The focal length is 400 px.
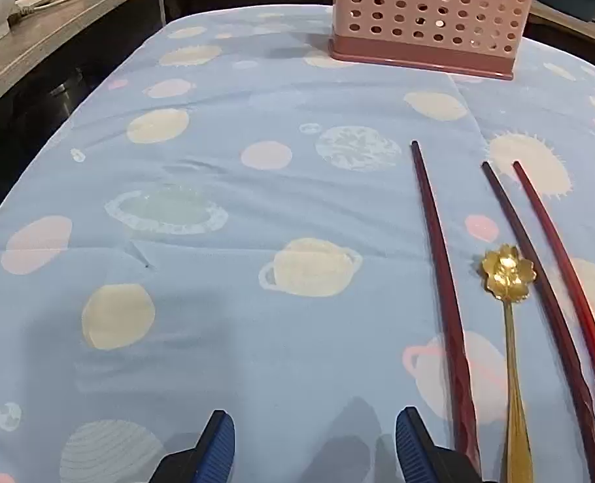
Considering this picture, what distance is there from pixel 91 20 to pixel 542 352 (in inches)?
18.95

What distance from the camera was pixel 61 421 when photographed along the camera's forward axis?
127 millimetres

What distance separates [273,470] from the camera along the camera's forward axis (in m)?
0.119

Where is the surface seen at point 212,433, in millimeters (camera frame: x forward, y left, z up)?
(98, 24, -51)

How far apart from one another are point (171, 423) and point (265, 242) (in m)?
0.092

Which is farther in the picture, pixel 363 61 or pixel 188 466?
pixel 363 61

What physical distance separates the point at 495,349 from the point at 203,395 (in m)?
0.119

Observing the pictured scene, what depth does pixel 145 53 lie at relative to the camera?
0.381m

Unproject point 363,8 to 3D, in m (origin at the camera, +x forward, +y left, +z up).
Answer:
(0.310, -0.055, 0.209)

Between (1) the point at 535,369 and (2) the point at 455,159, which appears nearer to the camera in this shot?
(1) the point at 535,369

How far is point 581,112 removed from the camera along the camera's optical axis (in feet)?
1.027

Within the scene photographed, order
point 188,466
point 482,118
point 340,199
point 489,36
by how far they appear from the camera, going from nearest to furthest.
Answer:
point 188,466, point 340,199, point 482,118, point 489,36

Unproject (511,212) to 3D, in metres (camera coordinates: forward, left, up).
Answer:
(0.203, -0.119, 0.020)

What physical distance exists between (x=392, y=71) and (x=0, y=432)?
1.220 feet

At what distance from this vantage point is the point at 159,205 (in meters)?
0.207

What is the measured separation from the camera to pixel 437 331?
155mm

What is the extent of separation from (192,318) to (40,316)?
7.9 centimetres

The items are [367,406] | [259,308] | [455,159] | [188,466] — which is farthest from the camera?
[455,159]

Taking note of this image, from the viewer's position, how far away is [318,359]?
0.147 meters

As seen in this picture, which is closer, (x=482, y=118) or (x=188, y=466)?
(x=188, y=466)

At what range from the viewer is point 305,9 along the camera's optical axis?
1.580ft

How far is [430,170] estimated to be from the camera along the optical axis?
0.748ft

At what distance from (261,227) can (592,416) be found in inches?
6.86
